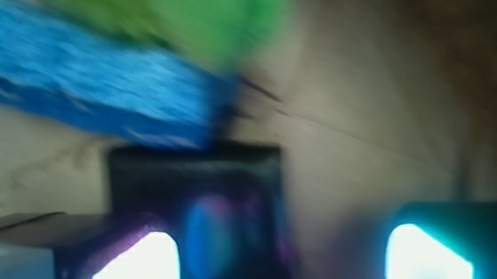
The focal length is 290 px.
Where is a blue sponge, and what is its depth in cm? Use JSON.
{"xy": [108, 87], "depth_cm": 5.4}
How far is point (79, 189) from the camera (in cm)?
7.6
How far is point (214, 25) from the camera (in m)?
0.035
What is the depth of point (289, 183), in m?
0.088
